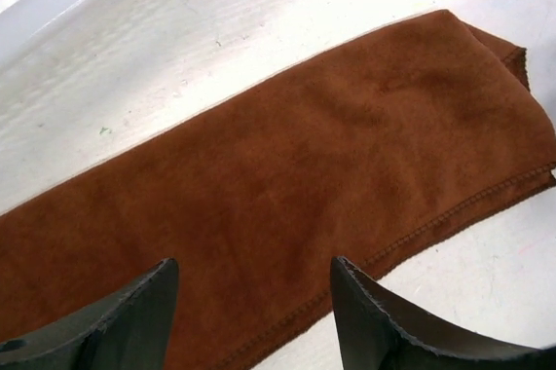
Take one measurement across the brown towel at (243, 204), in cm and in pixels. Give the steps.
Real span ~ 15.1 cm
Endpoints: (197, 115), (307, 327)
Apparent span = sqrt((307 - 197)**2 + (327 - 115)**2) = 239 px
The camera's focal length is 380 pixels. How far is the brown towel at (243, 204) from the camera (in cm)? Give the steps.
Depth = focal length * real span / apparent span = 380 * 15.1 / 239 = 24.0 cm
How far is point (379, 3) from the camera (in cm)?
26.0
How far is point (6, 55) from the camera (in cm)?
11.6
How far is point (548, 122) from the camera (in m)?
0.279
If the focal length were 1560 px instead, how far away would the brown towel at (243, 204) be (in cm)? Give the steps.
Depth = focal length * real span / apparent span = 1560 * 15.1 / 239 = 98.6 cm
